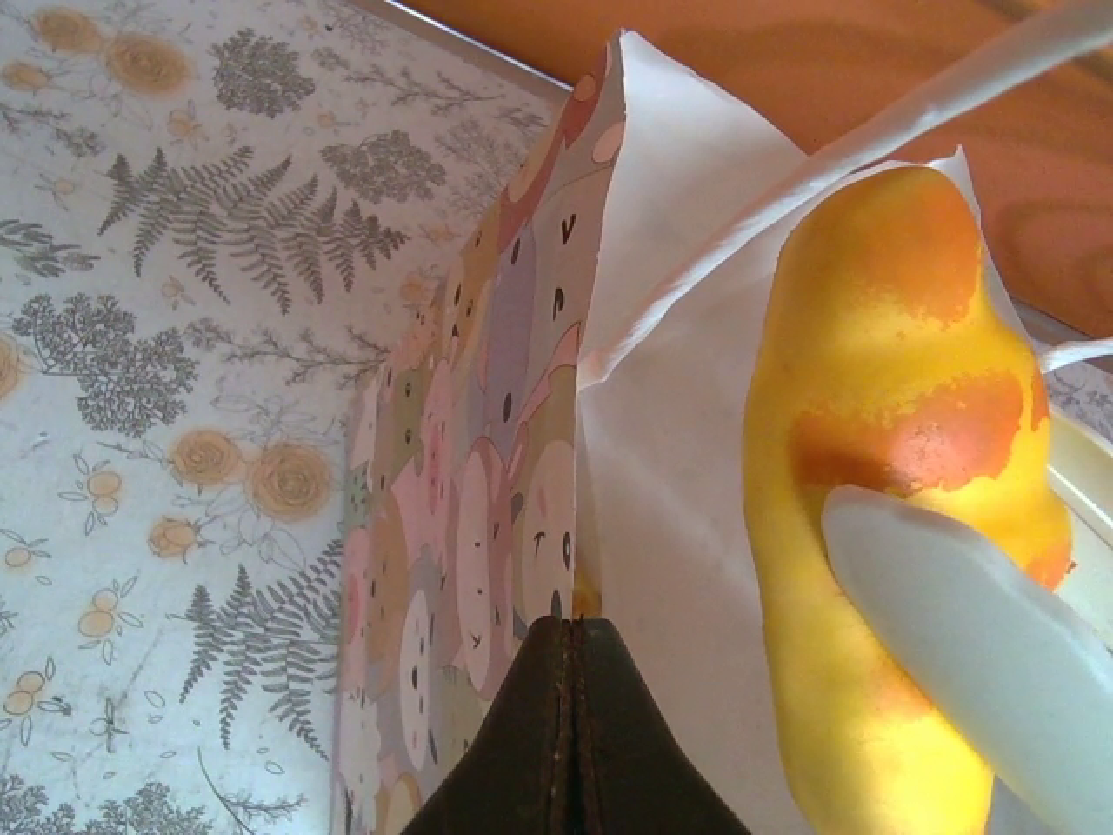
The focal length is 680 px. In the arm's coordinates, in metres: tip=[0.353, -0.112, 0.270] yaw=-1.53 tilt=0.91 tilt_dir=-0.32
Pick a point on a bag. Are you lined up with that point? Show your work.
Bag: pixel (546, 434)
Spot straight below the gripper: (345, 670)
Gap right in the image: about 0.004 m
Gap up in the image: about 0.039 m
Image right, in the arm's axes = (cos(yaw), sin(yaw)) = (cos(-1.53), sin(-1.53)) = (0.041, -0.999)
Image up, in the arm's axes = (-sin(yaw), cos(yaw)) = (0.999, 0.041)
Move = gap right * image right + gap up * image up = 0.004 * (0.041, -0.999) + 0.039 * (0.999, 0.041) = (0.039, -0.002) m
Target = tip + move = (0.353, -0.112) + (0.039, -0.002) = (0.392, -0.114) m
Length of the move = sqrt(0.039^2 + (-0.002)^2) = 0.039 m
Lined up (within 0.02 m)? 0.039 >= 0.02, so no
